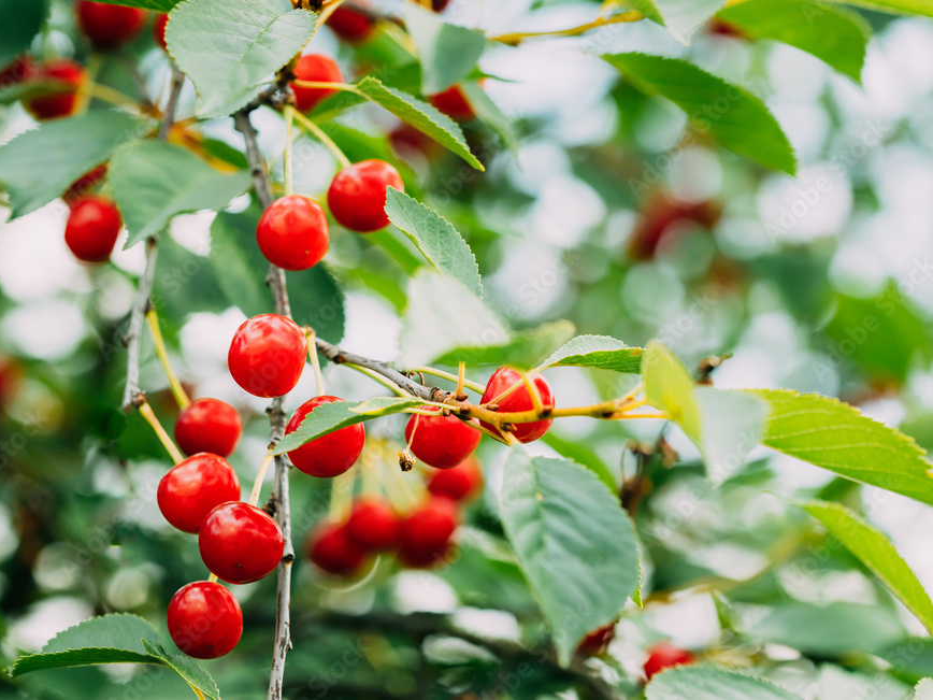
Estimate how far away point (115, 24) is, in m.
0.61
